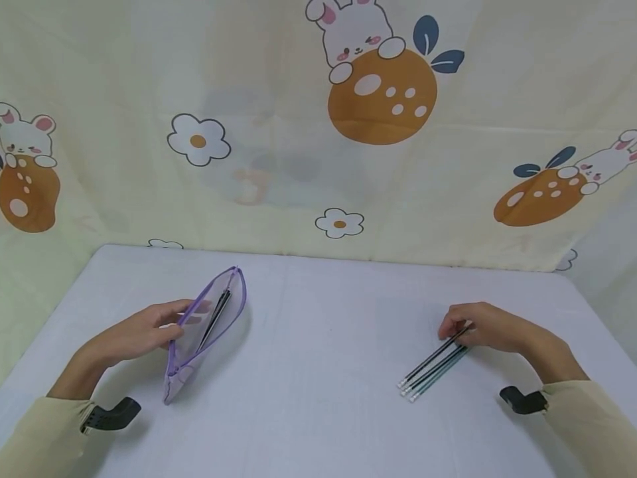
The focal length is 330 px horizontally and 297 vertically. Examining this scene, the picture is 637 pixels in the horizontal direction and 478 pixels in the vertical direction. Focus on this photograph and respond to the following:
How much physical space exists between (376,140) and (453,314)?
0.336 meters

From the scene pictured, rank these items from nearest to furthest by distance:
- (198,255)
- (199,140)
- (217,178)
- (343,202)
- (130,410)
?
(130,410), (199,140), (217,178), (343,202), (198,255)

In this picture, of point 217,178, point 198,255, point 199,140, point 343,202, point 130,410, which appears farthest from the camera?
point 198,255

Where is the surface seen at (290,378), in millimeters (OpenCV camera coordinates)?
(-43, 238, 498)

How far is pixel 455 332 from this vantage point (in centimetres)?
59.5

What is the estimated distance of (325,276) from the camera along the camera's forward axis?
676 mm

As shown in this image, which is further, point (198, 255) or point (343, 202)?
point (198, 255)

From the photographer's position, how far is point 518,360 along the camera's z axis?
0.579 meters

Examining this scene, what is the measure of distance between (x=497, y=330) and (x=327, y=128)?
0.407m

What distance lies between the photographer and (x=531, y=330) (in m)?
0.483

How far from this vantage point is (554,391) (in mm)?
435

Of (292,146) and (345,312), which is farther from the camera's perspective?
(345,312)

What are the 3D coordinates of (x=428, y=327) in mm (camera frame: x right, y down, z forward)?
(193, 175, 601)

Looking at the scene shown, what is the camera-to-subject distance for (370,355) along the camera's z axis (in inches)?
21.61

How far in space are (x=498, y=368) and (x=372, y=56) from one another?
21.68 inches

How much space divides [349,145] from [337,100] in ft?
0.247

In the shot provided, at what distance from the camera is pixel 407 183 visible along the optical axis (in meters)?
0.536

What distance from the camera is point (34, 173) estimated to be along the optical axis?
471 mm

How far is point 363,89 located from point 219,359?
48.4 cm

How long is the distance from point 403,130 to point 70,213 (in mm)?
590

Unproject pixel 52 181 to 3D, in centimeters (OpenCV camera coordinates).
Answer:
(-44.1, -10.6, 50.1)

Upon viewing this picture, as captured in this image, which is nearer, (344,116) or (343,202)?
(344,116)

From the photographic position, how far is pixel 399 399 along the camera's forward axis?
498 millimetres
